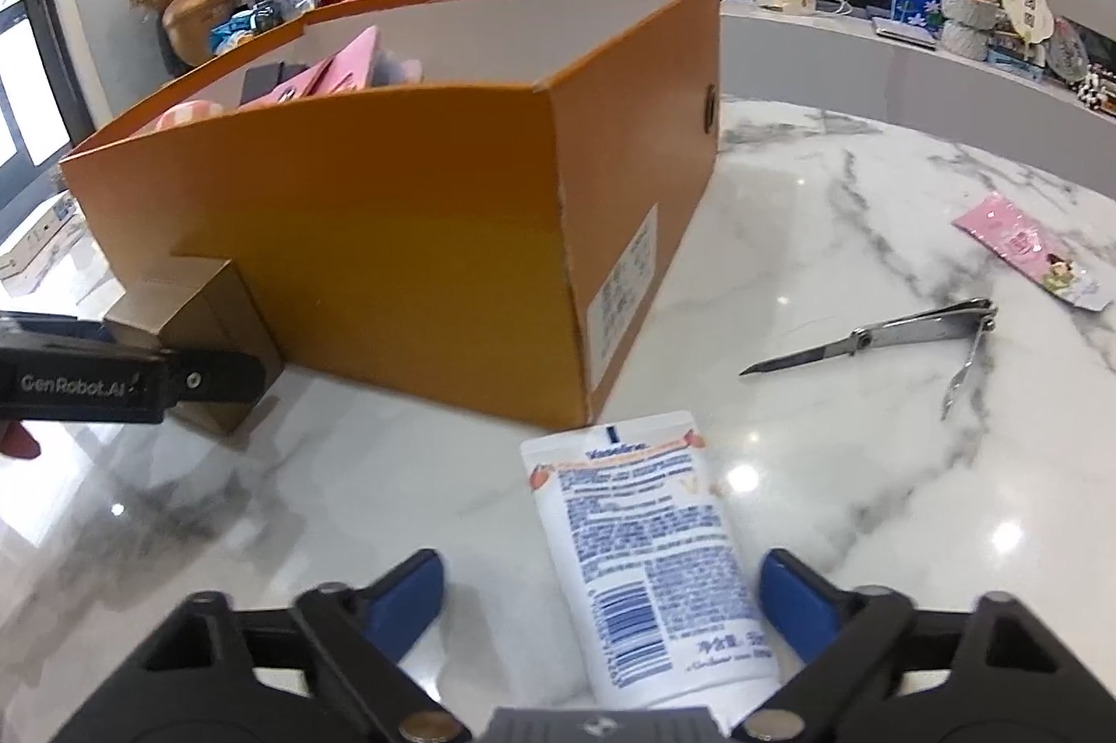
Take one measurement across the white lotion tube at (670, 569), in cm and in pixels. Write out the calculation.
Actual size: about 4.5 cm
Edges: (567, 601), (736, 549)
Size in the image = sqrt((736 - 567)^2 + (601 - 549)^2) = 177 px
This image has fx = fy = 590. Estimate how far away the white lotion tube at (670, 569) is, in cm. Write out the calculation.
Distance = focal length * actual size / size in the image = 590 * 4.5 / 177 = 15.0 cm
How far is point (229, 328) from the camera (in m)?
0.187
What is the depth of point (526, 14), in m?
0.272
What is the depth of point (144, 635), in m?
0.146
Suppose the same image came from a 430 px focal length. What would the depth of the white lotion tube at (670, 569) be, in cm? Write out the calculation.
Distance = focal length * actual size / size in the image = 430 * 4.5 / 177 = 10.9 cm
